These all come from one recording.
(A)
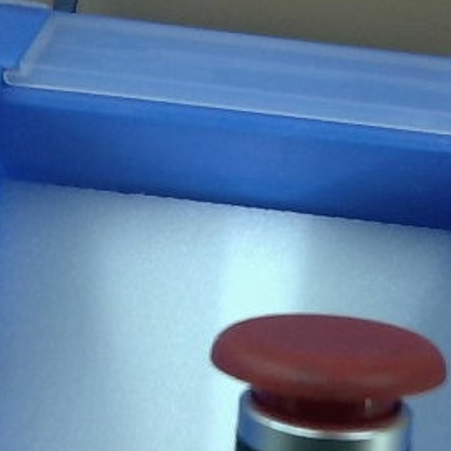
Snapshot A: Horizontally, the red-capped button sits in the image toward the right.
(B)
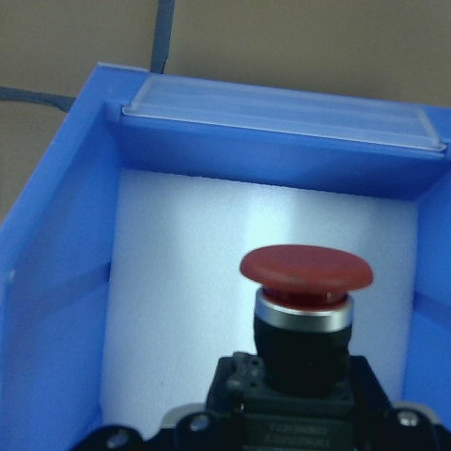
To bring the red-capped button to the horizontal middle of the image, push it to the left.
